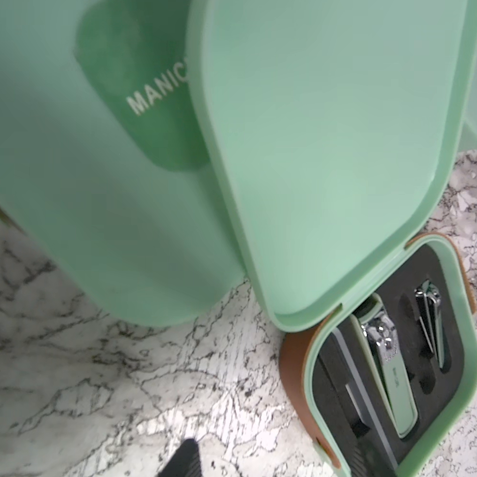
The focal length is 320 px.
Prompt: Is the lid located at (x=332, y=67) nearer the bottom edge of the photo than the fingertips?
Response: no

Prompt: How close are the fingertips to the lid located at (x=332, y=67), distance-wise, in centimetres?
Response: 9.9

